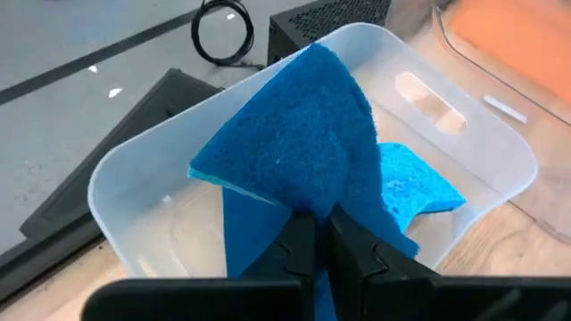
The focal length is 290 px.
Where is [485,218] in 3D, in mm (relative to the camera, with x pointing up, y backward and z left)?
(-43, -225, -155)

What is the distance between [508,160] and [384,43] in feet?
0.358

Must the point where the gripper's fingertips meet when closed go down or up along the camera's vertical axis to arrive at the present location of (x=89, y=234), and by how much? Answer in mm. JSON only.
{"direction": "down", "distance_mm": 23}

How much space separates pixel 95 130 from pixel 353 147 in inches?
50.90

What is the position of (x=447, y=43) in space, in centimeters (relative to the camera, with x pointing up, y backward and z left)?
(13.2, -31.3, -17.4)

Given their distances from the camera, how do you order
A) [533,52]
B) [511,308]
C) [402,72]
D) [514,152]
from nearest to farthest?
[511,308]
[514,152]
[402,72]
[533,52]

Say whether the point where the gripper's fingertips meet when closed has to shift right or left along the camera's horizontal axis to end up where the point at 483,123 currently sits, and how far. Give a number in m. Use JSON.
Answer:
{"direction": "right", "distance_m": 0.114}

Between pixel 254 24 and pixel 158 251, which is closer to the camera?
pixel 158 251

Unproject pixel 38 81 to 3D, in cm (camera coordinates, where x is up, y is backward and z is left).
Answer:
(34.7, -120.3, 105.0)

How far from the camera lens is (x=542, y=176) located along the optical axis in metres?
0.248

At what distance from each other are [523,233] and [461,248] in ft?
0.187

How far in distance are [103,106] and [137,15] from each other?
1.886ft

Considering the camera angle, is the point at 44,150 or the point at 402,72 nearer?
the point at 402,72

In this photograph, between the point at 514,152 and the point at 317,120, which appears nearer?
the point at 317,120

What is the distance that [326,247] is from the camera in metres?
0.091

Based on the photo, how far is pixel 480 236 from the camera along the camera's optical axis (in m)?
0.217

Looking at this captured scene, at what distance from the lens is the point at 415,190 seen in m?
0.170

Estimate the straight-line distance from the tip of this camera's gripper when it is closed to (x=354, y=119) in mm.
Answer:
40

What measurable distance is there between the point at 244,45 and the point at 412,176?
1.314m

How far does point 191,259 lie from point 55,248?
0.249ft

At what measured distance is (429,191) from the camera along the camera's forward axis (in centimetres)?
17.2

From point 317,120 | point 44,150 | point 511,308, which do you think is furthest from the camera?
point 44,150

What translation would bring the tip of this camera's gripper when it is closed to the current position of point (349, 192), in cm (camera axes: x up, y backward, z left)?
(0.8, -0.1, -1.3)

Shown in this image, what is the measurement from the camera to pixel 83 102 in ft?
3.884

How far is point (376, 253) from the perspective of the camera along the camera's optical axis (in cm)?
6.7

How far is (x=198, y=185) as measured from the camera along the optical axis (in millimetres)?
201

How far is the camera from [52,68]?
1240 mm
